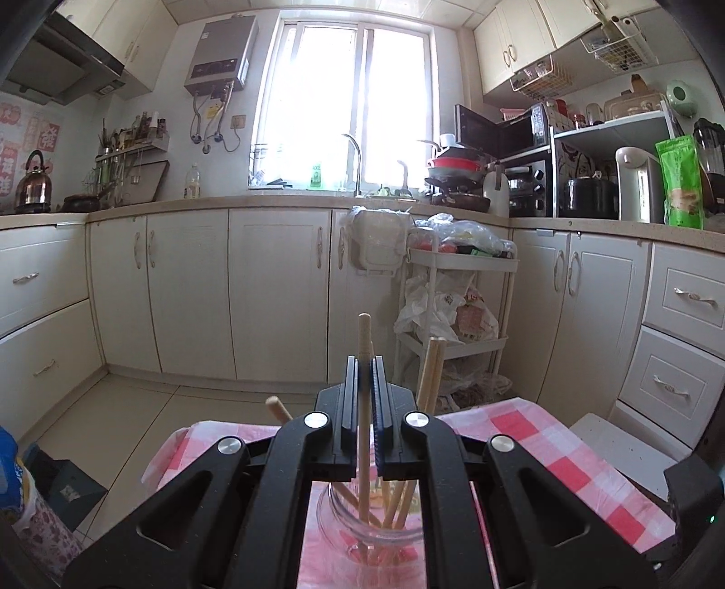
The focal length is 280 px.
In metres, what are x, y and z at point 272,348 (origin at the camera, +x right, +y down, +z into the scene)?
(-0.336, 0.205, 1.019)

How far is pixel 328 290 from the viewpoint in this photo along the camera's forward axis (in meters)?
0.99

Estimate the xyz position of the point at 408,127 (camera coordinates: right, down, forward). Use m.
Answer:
(0.302, -1.040, 1.492)

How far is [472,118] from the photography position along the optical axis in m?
1.21

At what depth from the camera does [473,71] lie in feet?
4.24

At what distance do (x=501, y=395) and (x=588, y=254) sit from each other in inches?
26.33

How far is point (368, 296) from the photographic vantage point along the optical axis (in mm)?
1013

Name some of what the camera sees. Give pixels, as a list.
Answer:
- white trolley (457,308)
- jar (369,521)
- white stool (625,444)

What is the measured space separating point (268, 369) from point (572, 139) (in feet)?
5.36

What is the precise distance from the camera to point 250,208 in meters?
0.89

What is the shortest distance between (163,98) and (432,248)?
6.061ft

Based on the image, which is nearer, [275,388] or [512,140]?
[275,388]

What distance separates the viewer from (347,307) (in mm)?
1015

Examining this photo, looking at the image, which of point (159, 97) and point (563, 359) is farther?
point (159, 97)

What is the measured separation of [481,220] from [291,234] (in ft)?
2.43

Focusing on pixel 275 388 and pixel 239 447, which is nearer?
pixel 239 447

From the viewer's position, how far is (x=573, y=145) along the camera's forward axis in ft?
2.85

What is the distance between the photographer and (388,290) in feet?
3.33
